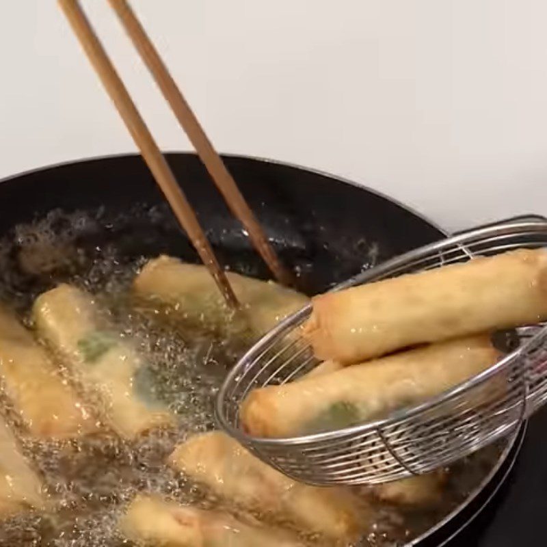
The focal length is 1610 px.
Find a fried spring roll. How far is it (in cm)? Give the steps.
Location: (364, 388)
Opposite edges: (243, 421), (497, 351)
Size in pixels = √((497 − 243)² + (421 − 351)²) = 263 px
Physical size ≈ 10.5 cm
Depth = focal length × physical size ÷ size in pixels = 1610 × 10.5 ÷ 263 = 64.3 cm
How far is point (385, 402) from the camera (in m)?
0.64
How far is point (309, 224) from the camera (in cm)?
81.2
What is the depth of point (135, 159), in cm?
82.0
